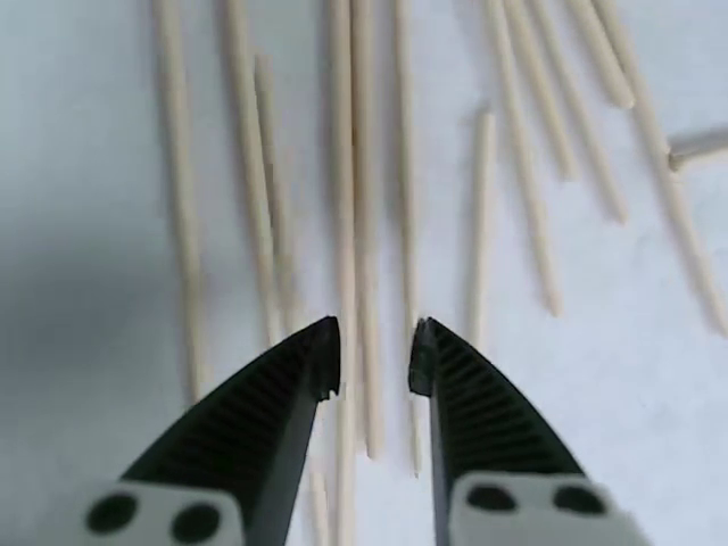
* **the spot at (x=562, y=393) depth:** 17.6 cm
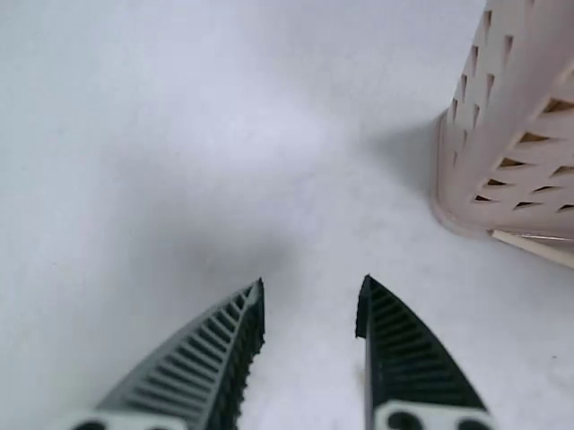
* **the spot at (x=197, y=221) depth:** 20.6 cm
